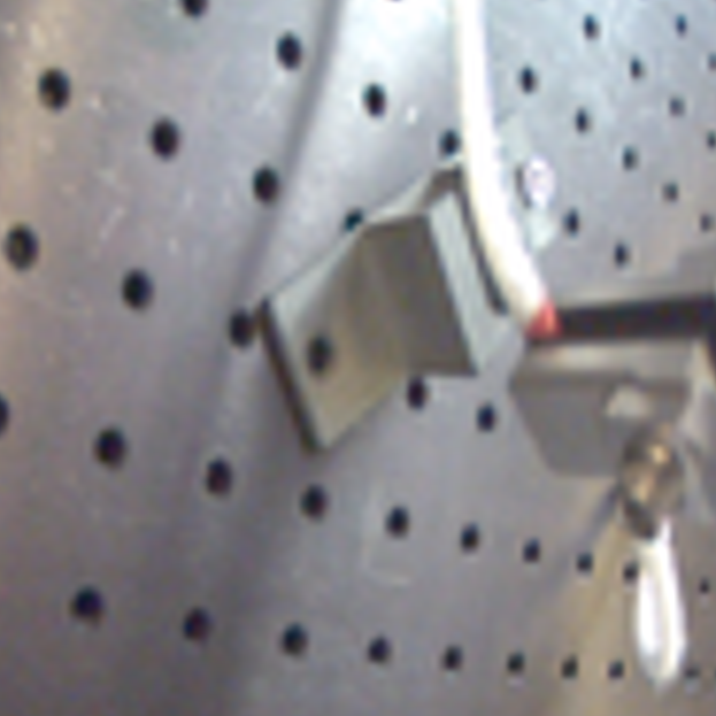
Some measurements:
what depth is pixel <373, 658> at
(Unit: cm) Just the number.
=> 20.3
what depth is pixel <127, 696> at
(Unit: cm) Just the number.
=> 15.8
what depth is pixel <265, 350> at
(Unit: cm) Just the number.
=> 17.6
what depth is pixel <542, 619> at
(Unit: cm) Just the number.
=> 22.8
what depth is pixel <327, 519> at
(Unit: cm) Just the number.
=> 18.6
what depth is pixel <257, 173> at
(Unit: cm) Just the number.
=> 18.5
